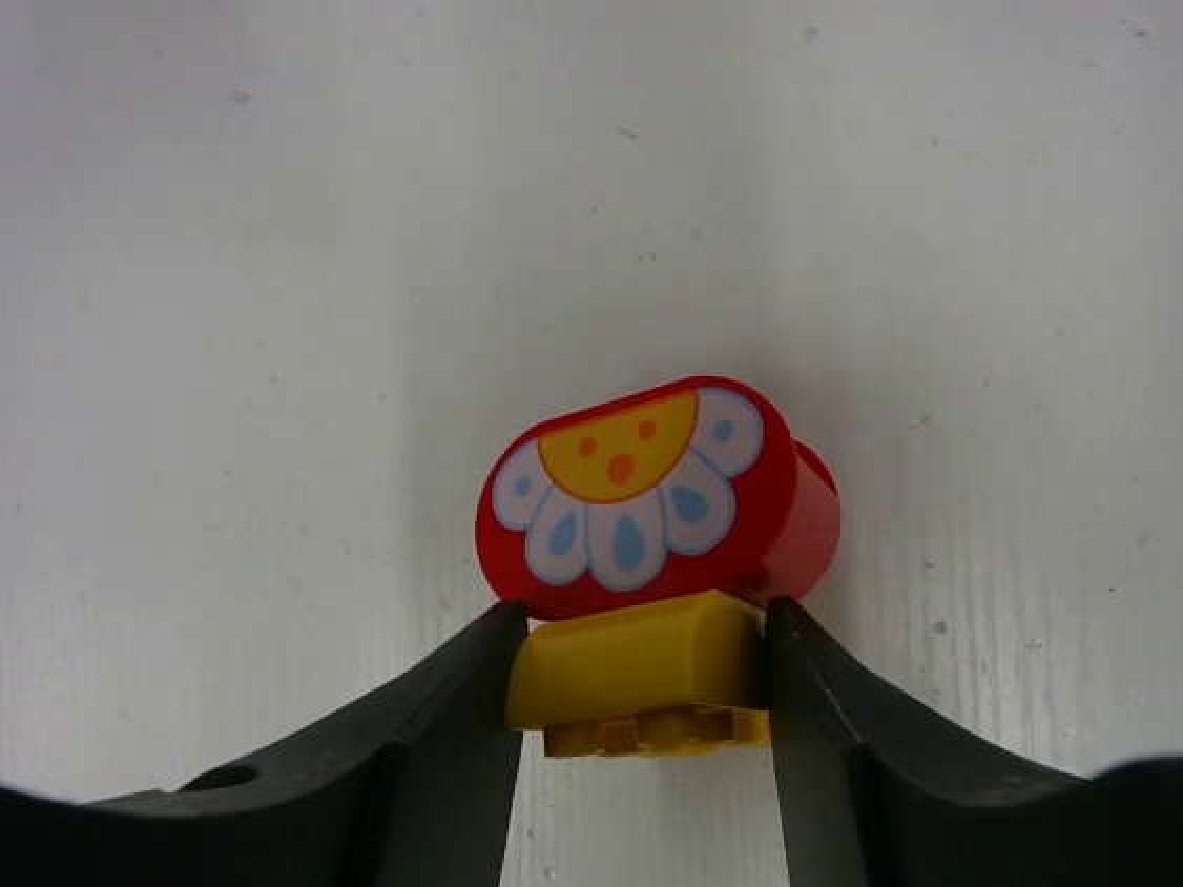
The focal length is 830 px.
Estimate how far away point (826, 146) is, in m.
0.18
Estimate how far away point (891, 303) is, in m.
0.18
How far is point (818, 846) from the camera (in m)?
0.09
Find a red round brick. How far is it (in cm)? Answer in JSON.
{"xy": [641, 501], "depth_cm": 14.1}
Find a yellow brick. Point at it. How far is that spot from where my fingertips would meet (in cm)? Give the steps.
Where the fingertips would meet: pixel (647, 618), depth ≈ 14.9 cm
Yellow brick: pixel (637, 669), depth ≈ 12.3 cm
Forward = object depth - fingertip depth = 12.3 - 14.9 = -2.6 cm
Right of the fingertips ≈ -0.1 cm
Down from the fingertips ≈ 0.4 cm
Distance = sqrt(forward^2 + right^2 + down^2) = sqrt((-2.6)^2 + (-0.1)^2 + 0.4^2) = 2.6 cm
